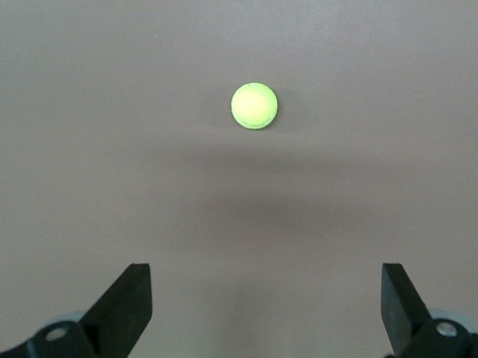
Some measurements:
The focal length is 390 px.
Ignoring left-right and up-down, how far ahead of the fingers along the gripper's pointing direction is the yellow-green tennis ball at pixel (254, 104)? 39.5 centimeters
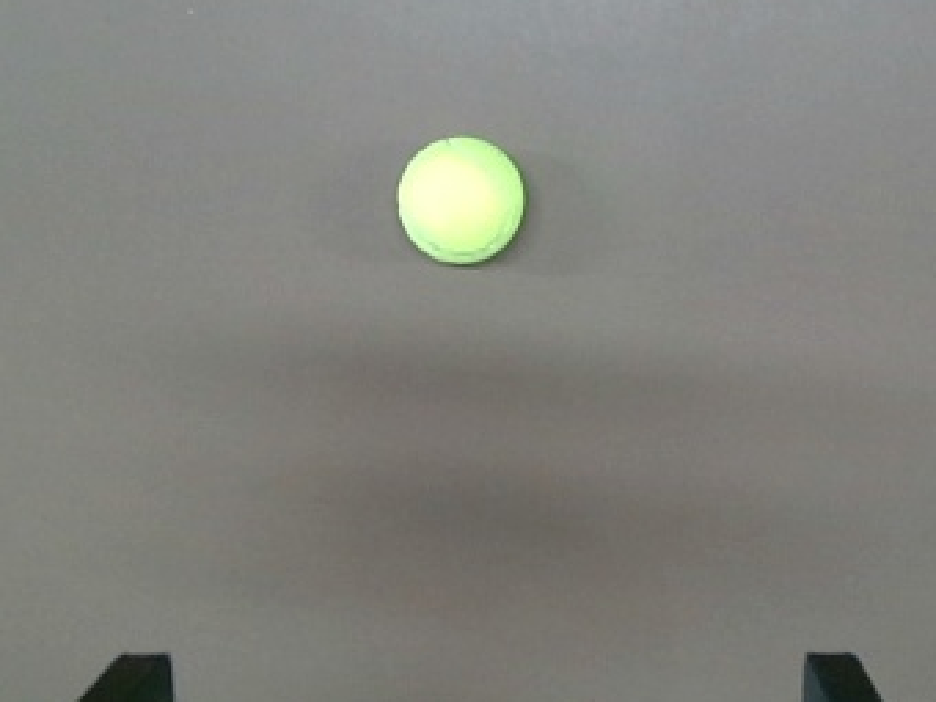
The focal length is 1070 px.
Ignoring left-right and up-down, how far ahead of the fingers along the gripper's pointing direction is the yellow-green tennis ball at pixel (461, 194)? 39.4 centimeters
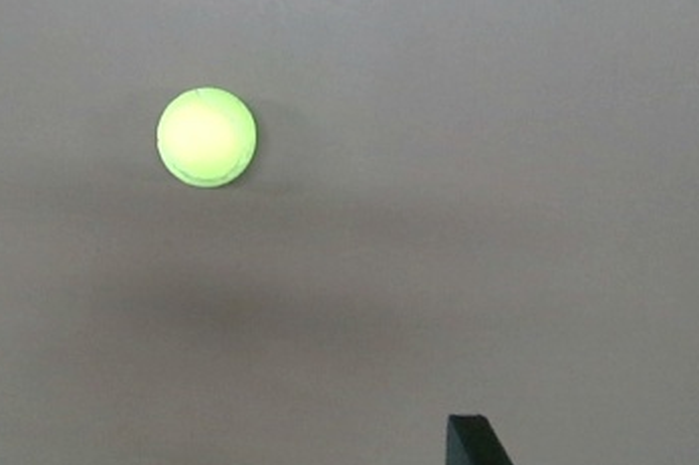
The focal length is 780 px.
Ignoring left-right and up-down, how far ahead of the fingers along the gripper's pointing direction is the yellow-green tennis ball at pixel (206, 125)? 35.4 centimeters
